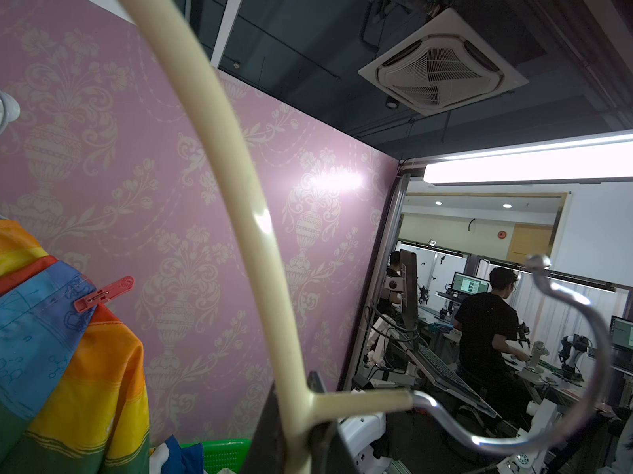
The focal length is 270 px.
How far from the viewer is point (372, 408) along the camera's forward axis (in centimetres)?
8.7

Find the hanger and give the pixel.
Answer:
(249,213)

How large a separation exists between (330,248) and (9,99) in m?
0.657

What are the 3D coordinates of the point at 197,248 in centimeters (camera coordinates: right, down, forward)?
(-27.7, 2.4, 60.0)

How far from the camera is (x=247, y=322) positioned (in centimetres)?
68.5

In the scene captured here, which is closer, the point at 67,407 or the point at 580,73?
the point at 67,407

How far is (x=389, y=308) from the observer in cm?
85.9

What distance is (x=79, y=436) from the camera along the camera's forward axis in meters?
0.246

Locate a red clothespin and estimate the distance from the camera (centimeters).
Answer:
[104,294], 26.3 centimeters

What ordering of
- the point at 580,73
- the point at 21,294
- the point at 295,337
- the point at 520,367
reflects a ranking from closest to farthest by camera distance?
the point at 295,337 < the point at 21,294 < the point at 580,73 < the point at 520,367

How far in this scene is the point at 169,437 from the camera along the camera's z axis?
1.916ft

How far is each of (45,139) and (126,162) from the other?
12.6 centimetres

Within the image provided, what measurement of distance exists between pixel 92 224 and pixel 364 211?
67.5 centimetres

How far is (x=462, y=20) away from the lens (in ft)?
5.608

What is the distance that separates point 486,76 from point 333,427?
2.697 m

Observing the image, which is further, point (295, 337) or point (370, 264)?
point (370, 264)

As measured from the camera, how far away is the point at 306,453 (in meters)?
0.070

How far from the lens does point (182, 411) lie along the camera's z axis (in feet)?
2.067

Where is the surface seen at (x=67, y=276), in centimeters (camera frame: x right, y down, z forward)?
(-25.0, 3.7, 25.0)
